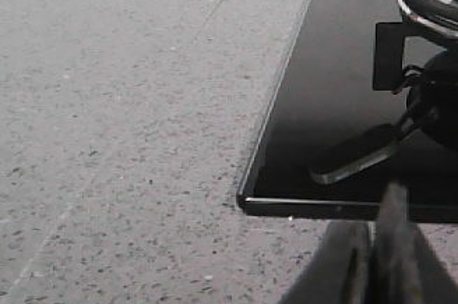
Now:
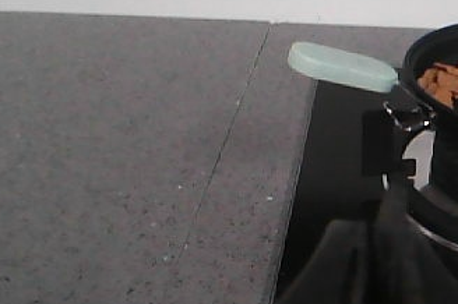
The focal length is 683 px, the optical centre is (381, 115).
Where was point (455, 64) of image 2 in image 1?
out of view
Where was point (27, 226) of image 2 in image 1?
[26, 28]
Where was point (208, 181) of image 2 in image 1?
[216, 7]
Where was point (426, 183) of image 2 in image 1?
out of view
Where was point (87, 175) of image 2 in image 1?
[89, 0]
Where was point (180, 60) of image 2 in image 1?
out of view
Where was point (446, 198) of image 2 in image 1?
out of view
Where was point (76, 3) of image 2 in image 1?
out of view
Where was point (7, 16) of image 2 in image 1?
out of view
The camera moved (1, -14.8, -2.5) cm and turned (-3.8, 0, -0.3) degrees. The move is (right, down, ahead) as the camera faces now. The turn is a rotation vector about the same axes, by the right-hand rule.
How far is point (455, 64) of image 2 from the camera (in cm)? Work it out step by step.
In image 1: out of view, so can't triangulate
Depth by eye ~ 48.9 cm
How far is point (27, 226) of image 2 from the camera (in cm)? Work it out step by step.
In image 1: (26, 28)
Lens distortion: small
Without the rotation = (26, 28) rotated by (3.8, 0, 0.3) degrees = (23, -20)
Shift in y = -20 - 226 = -246 px
Pixels from centre = -20 - 115 = -135 px
Depth = (focal length * move down - pixels from centre * move ahead) / shift = (683 * (-14.8) - (-135) * (-2.5)) / (-246) = (-10108.4 - 337.5) / (-246) = -10445.9 / (-246) = 42.5 cm
